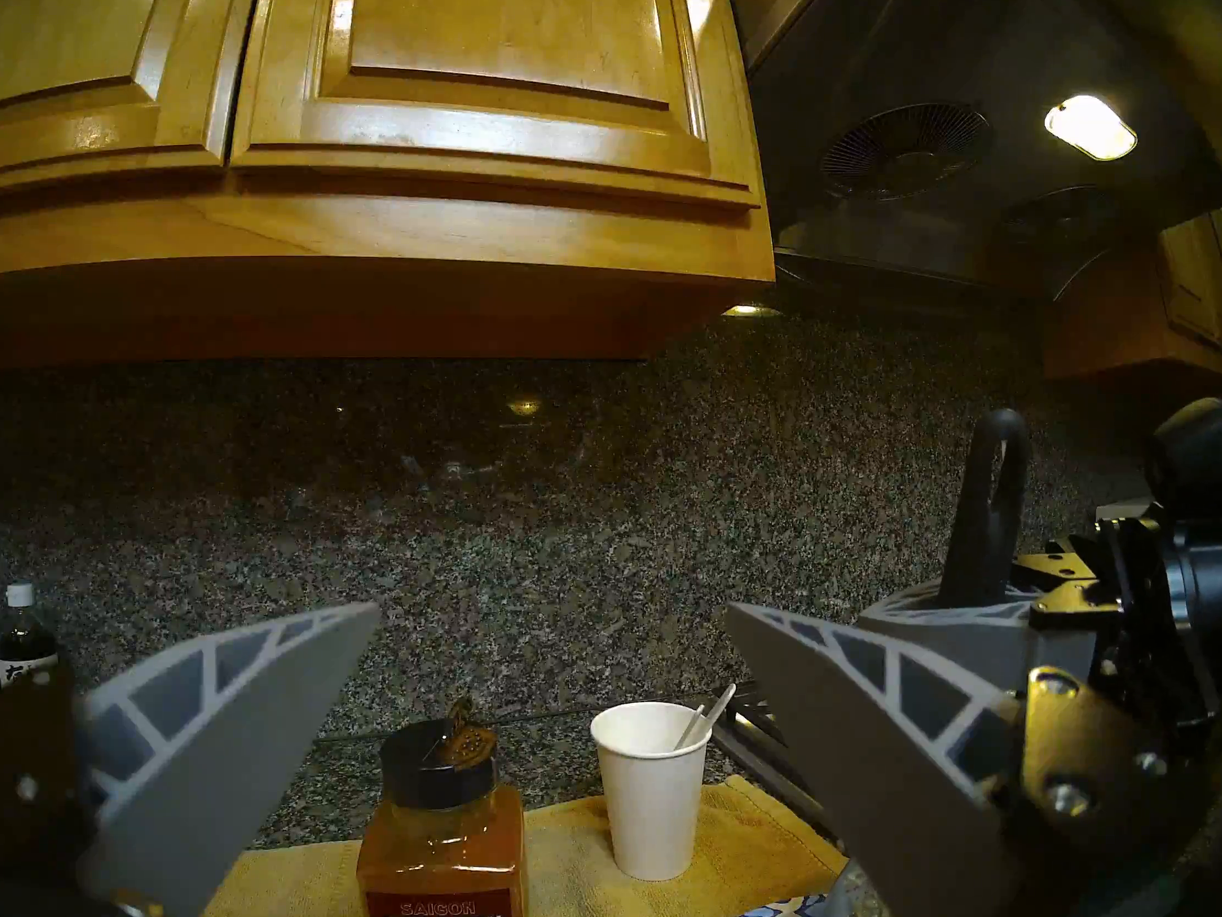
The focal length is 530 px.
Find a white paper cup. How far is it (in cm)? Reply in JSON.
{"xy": [650, 789], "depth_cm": 34.2}
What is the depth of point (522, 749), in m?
0.58
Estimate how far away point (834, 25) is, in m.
0.38
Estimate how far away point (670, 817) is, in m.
0.34
